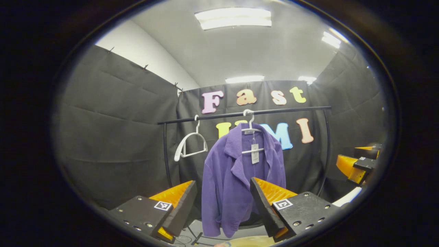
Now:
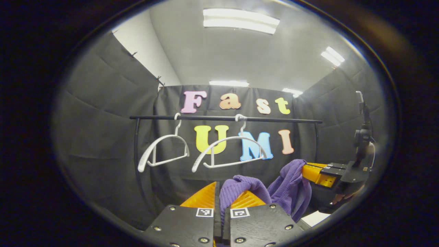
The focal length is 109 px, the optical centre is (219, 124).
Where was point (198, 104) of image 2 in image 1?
[217, 103]
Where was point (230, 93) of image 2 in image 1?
[245, 89]
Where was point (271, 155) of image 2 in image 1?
[290, 145]
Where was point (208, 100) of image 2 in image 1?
[225, 98]
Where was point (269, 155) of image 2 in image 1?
[289, 145]
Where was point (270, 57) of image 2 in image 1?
[277, 48]
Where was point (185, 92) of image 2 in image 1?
[203, 94]
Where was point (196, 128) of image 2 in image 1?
[217, 126]
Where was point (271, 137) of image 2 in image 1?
[289, 127]
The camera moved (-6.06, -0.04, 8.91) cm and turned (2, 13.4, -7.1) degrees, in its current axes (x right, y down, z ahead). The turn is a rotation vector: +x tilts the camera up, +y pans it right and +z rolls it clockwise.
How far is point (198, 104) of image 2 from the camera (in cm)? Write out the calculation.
Match in image 1: (217, 103)
Lens distortion: small
Without the rotation = (217, 103) rotated by (-2, -13.4, 7.1) degrees = (194, 105)
Disparity in x = 194 − 198 = -4 px, too small to triangulate
Depth by eye ≈ 124.9 cm
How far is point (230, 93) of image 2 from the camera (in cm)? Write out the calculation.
Match in image 1: (245, 89)
Lens distortion: too large to triangulate
Depth by eye ≈ 131.8 cm
